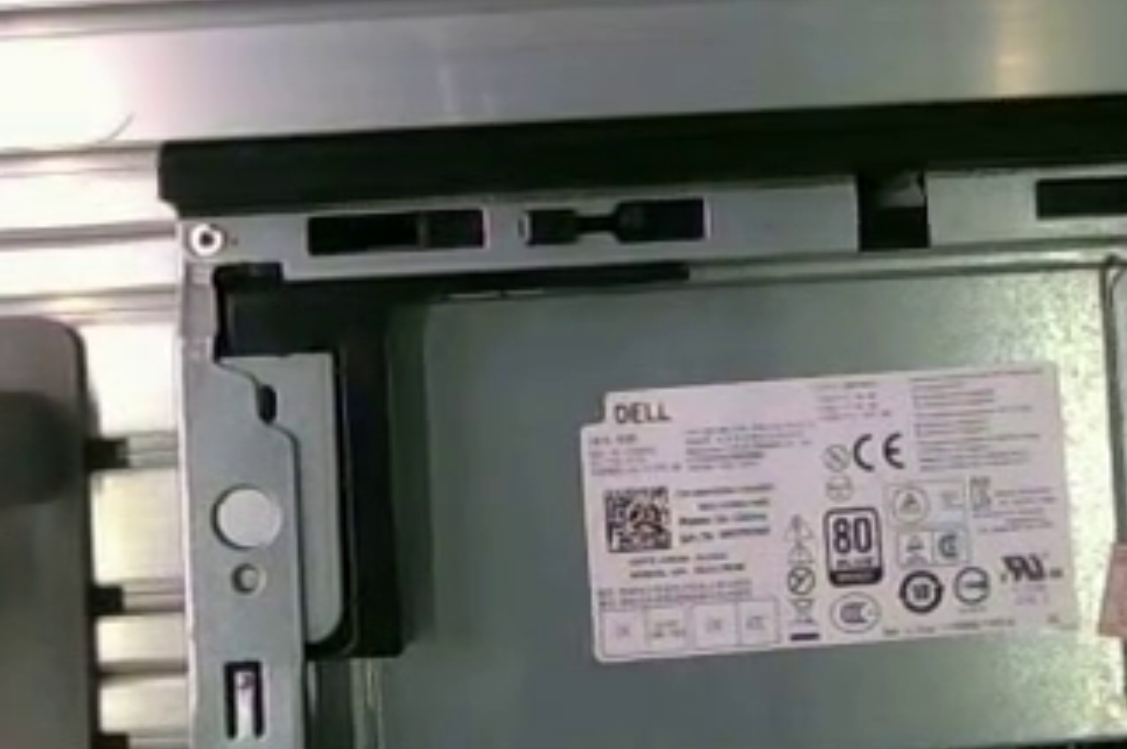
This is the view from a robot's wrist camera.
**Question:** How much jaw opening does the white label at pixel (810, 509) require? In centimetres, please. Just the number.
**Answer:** 4.1

